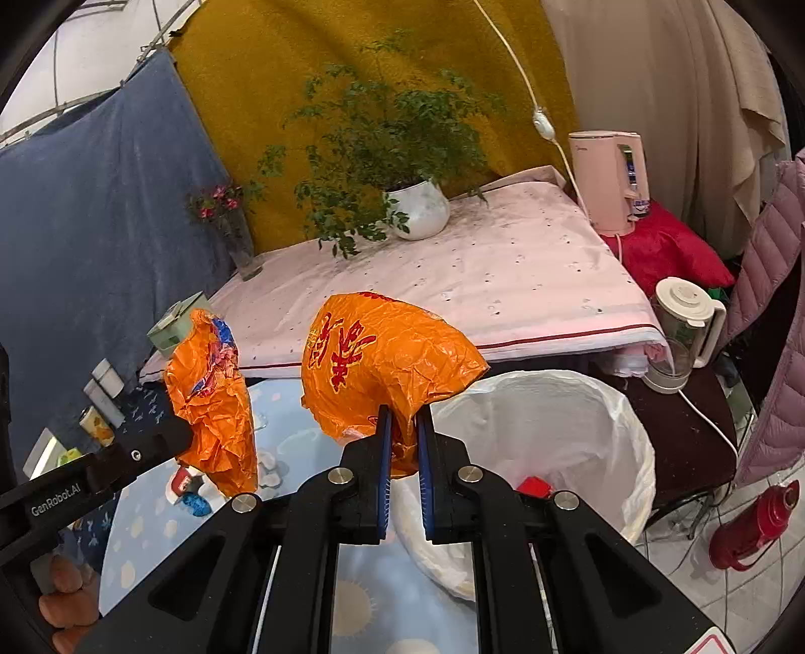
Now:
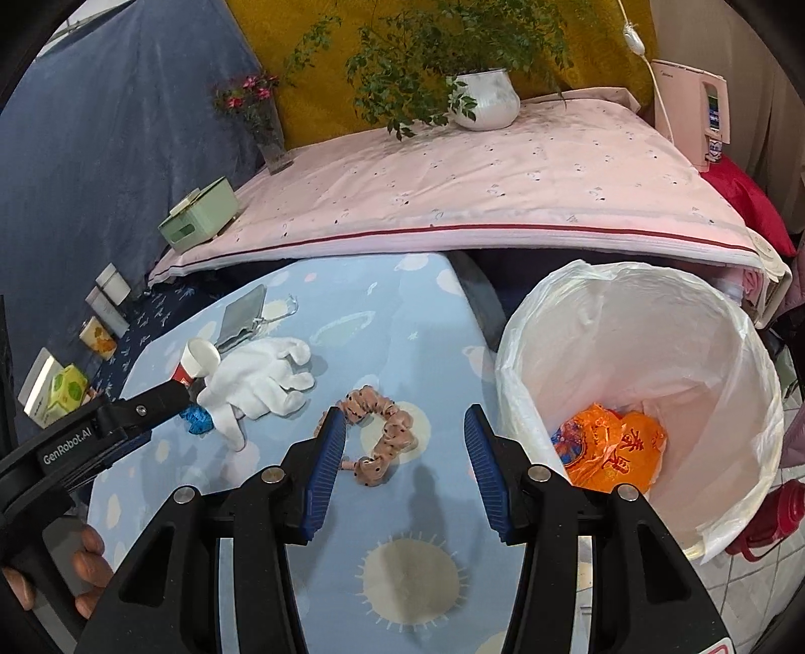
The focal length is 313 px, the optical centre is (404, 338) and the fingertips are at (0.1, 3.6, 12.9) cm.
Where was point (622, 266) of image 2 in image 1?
[502, 377]
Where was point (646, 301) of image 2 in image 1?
[532, 398]
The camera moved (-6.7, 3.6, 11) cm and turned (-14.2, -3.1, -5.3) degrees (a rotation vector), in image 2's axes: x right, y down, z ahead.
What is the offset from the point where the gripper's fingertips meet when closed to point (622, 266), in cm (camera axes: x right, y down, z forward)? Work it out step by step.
Match in image 1: (502, 377)
Lens distortion: too large to triangulate
Depth by eye ≈ 22.4 cm
Right of the camera ≈ 19.4 cm
Down from the camera ≈ -6.4 cm
Offset = (right, down, depth) − fingertips = (19.4, -6.4, 22.4) − (0.1, 3.6, 12.9) = (19.3, -10.0, 9.5) cm
If I closed now, would that point be between the fingertips? no
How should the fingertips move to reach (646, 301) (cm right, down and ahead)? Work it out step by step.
Match in image 1: (532, 398)
Lens distortion: too large to triangulate
Depth by eye ≈ 23.2 cm
Right of the camera ≈ 23.3 cm
Down from the camera ≈ -3.5 cm
Offset = (right, down, depth) − fingertips = (23.3, -3.5, 23.2) − (0.1, 3.6, 12.9) = (23.2, -7.1, 10.3) cm
If I closed now, would that point be between the fingertips? no
